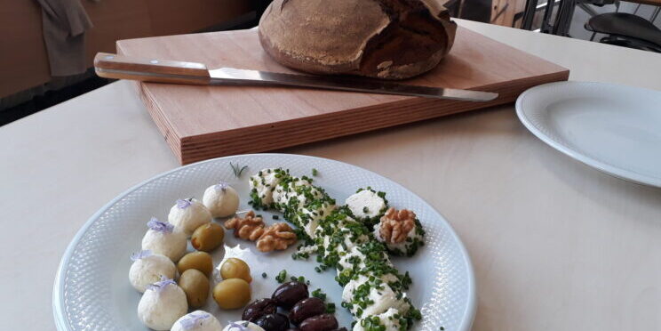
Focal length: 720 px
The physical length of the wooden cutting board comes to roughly 36.5 centimetres.
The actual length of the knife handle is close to 10.2 centimetres.
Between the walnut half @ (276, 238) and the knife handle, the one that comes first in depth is the walnut half.
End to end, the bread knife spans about 35.8 centimetres.
